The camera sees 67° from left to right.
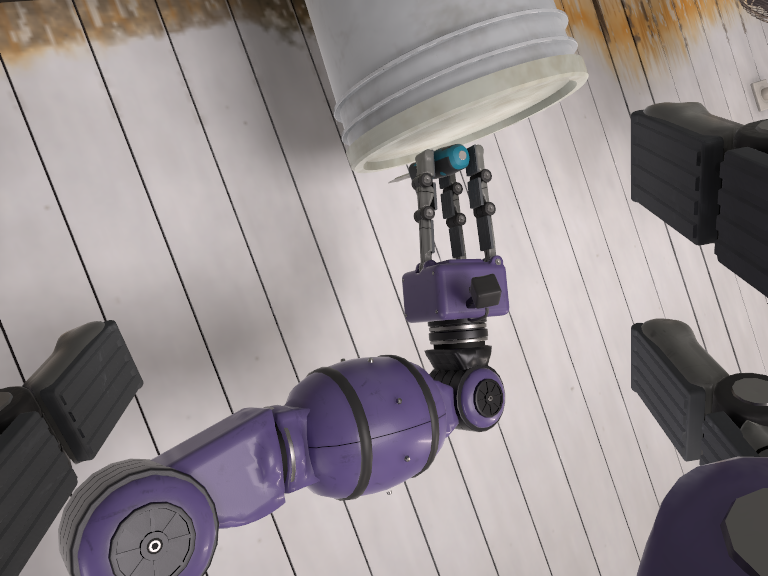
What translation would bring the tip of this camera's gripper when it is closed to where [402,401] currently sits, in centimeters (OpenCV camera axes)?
(1.9, 9.4, 36.1)

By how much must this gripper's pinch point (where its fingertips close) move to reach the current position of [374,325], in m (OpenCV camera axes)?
(-0.013, 0.056, 0.804)

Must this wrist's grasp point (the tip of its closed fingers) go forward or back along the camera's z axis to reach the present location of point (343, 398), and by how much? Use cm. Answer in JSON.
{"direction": "forward", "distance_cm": 34.3}

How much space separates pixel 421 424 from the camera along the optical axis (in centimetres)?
51.2

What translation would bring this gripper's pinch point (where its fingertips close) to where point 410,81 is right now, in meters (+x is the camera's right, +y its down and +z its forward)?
(0.030, -0.213, 0.436)

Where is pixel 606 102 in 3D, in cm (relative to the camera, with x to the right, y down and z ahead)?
(50.8, -42.4, 132.3)

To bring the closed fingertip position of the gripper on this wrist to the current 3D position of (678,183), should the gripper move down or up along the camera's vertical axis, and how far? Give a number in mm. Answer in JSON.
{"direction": "up", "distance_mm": 25}

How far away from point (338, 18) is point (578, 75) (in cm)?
26.2

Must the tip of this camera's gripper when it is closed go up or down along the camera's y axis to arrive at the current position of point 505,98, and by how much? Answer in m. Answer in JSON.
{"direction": "up", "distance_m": 0.217}

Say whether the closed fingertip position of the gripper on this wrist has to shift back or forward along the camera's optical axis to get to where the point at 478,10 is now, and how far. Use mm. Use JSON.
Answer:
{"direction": "forward", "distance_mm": 420}

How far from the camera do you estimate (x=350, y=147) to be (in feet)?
2.19

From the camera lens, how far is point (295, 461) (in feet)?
1.53

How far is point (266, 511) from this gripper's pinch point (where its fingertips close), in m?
0.36

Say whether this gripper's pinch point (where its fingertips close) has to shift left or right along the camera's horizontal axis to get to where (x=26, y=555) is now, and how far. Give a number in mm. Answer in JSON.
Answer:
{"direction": "left", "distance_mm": 62}

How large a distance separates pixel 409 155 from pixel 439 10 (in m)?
0.27

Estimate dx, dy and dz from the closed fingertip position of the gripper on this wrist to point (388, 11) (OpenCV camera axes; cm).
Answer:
(0.8, -28.2, 43.4)

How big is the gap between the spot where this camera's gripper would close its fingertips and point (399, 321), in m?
0.83

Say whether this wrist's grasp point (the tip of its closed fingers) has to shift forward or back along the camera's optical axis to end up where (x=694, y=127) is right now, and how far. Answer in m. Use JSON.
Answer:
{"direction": "back", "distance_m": 0.042}

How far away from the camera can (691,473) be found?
0.04 meters
